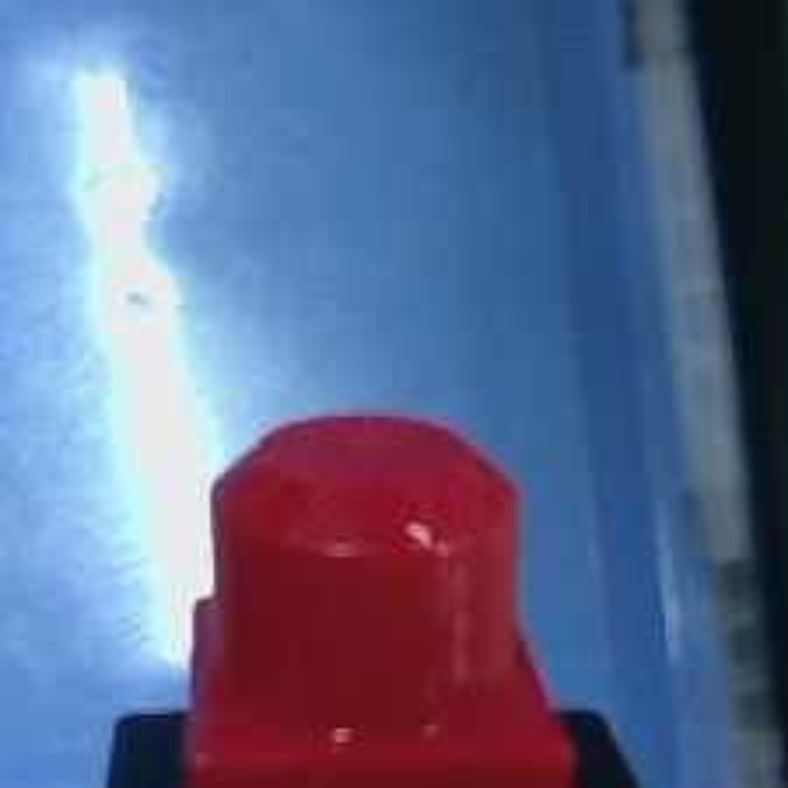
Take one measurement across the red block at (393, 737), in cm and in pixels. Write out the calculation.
Actual size ≈ 3.1 cm
Endpoints: (183, 737), (569, 737)
Size in the image = 569 - 183 = 386 px
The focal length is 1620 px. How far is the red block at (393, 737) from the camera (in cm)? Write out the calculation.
Distance from the camera = focal length · actual size / size in the image = 1620 · 3.1 / 386 = 13.0 cm
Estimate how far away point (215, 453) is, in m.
0.402
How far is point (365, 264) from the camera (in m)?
0.390
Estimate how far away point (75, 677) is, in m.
0.418
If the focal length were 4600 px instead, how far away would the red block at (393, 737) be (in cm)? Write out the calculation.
Distance from the camera = focal length · actual size / size in the image = 4600 · 3.1 / 386 = 36.9 cm
